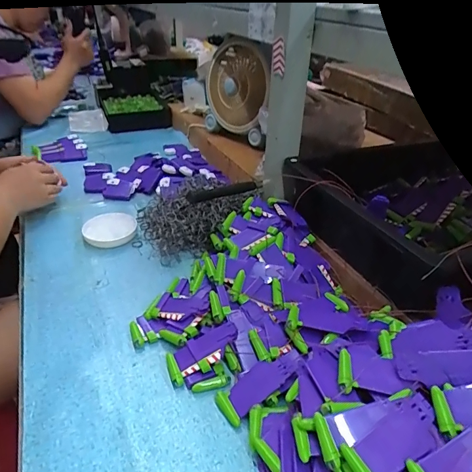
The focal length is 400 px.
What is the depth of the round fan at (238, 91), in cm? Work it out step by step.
Endpoints: (242, 37), (233, 134)
Physical size: about 22.2 cm
Size in pixels = sqrt((242 - 233)^2 + (134 - 37)^2) = 97 px
Distance = focal length * physical size / size in pixels = 400 * 22.2 / 97 = 91.5 cm
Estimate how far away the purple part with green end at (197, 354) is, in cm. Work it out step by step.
Endpoints: (168, 371), (237, 333)
Physical size: about 9.3 cm
Size in pixels = sqrt((237 - 168)^2 + (371 - 333)^2) = 79 px
Distance = focal length * physical size / size in pixels = 400 * 9.3 / 79 = 47.1 cm
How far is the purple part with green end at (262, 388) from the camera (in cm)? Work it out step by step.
Endpoints: (224, 416), (296, 350)
Physical size: about 10.5 cm
Size in pixels = sqrt((296 - 224)^2 + (416 - 350)^2) = 98 px
Distance = focal length * physical size / size in pixels = 400 * 10.5 / 98 = 42.9 cm
